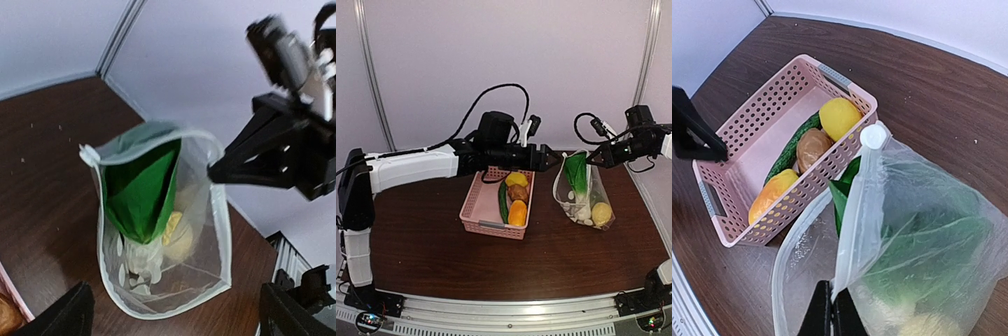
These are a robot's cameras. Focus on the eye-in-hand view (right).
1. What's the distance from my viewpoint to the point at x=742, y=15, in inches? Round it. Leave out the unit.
28
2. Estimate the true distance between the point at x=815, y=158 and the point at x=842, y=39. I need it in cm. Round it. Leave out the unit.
34
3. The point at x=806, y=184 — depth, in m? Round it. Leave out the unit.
0.32
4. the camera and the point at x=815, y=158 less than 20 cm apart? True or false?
false
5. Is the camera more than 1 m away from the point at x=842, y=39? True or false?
false
